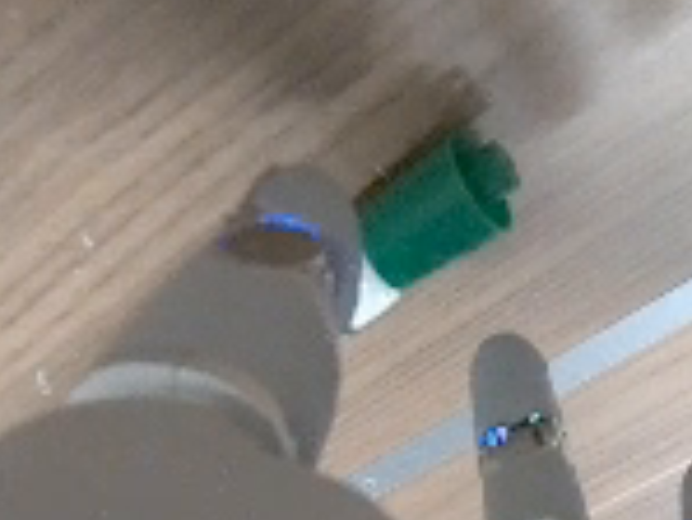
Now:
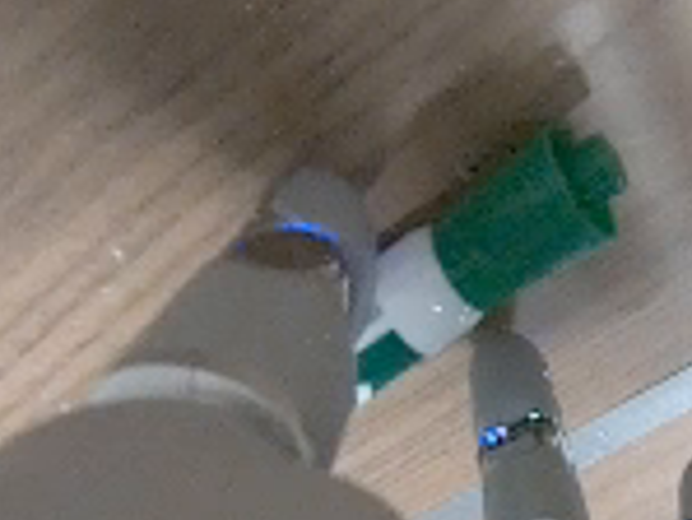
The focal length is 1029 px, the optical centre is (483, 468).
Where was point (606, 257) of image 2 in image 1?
[507, 244]
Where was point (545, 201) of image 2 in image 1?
[450, 198]
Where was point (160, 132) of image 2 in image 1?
[125, 141]
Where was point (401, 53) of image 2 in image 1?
[326, 78]
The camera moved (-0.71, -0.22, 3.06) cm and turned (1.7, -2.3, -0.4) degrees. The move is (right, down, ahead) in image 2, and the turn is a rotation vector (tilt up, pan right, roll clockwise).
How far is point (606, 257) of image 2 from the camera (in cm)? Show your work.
In image 1: (507, 244)
Lens distortion: small, but non-square pixels can throw off triangulation
Depth by eye ~ 18.3 cm
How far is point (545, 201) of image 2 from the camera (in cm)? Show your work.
In image 1: (450, 198)
Lens distortion: small, but non-square pixels can throw off triangulation
Depth by eye ~ 14.5 cm
